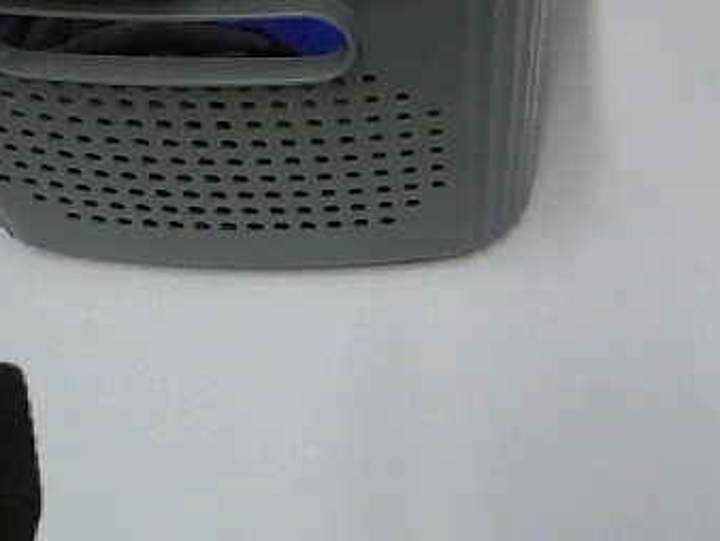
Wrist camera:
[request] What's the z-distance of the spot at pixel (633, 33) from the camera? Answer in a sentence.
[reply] It's 19.9 inches away.
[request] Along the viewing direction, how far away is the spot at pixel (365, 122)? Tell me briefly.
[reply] Close to 14.0 inches.
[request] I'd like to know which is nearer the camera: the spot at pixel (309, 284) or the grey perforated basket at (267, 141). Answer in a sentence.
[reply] The grey perforated basket at (267, 141) is nearer the lens.
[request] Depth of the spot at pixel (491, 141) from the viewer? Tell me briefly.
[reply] Estimated at 14.8 inches.
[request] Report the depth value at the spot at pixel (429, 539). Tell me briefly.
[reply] Close to 14.7 inches.
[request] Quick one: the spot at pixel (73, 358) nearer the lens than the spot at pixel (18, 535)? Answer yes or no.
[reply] No.
